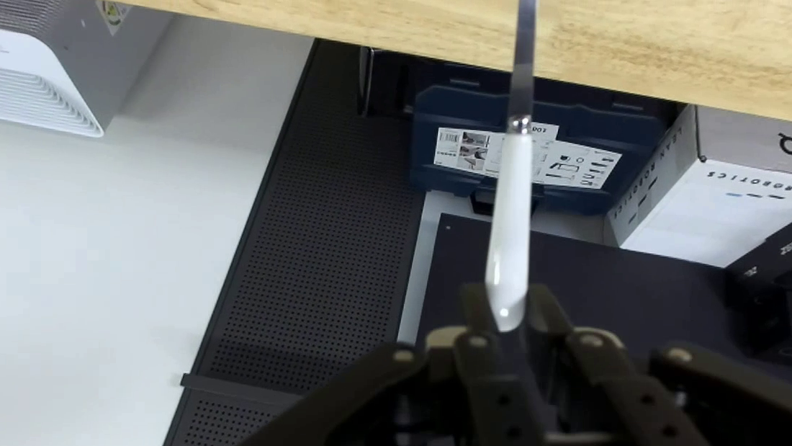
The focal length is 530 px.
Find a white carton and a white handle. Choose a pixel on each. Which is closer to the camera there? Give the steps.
White carton: at (744, 169), depth ≈ 69.9 cm
White handle: at (507, 256), depth ≈ 15.7 cm
Comparison: 15.7 < 69.9
Answer: white handle
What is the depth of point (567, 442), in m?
0.10
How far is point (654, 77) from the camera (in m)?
0.43
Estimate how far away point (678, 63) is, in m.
0.41
